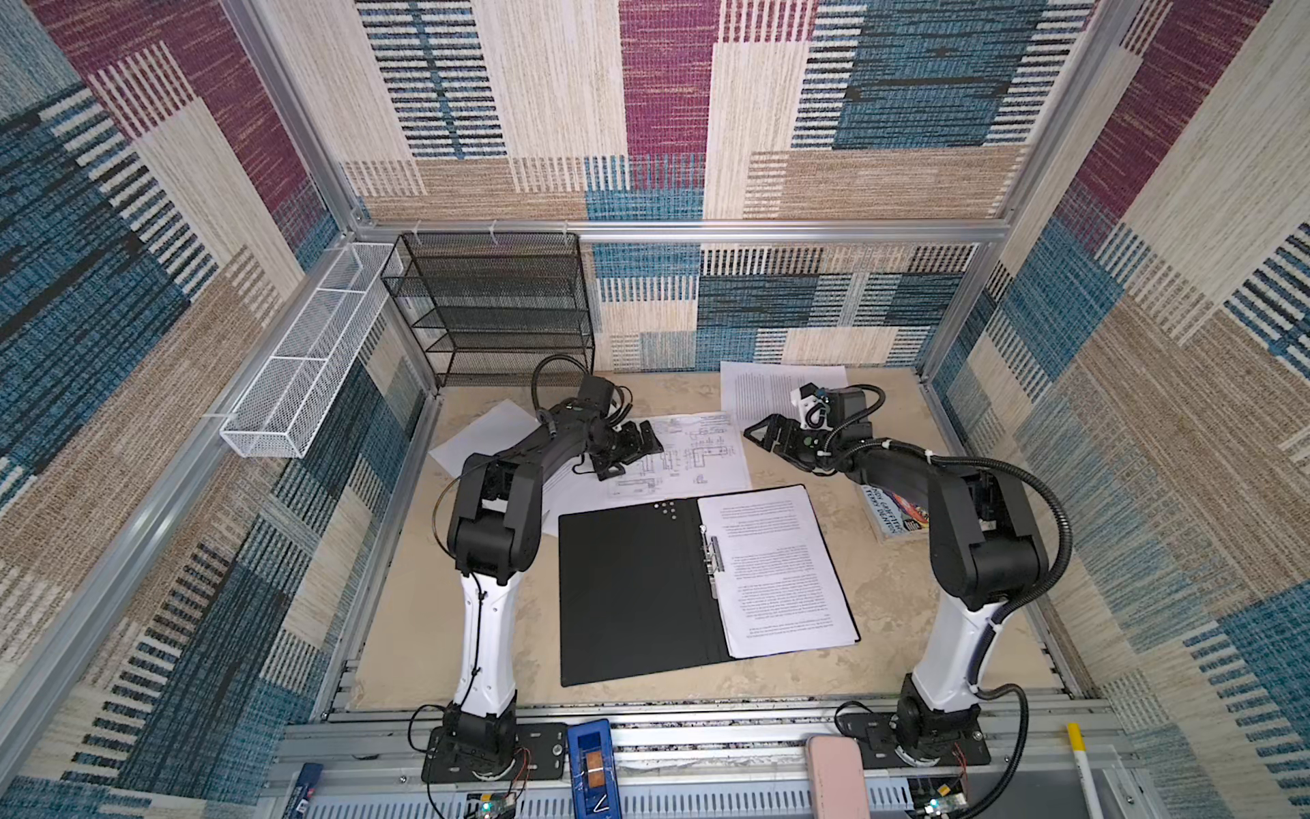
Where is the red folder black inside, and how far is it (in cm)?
(604, 610), 87.5 cm
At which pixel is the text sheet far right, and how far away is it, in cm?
(779, 588), 90.4 cm
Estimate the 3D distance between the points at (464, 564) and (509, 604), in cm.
7.4
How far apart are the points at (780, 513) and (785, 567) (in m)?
0.109
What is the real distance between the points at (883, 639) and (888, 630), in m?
0.019
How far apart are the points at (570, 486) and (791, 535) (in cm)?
44.1
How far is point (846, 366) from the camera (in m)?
1.260
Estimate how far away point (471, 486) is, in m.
0.600
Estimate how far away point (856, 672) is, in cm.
81.8
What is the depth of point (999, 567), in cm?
52.4
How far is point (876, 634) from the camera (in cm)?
85.6
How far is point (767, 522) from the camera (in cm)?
98.0
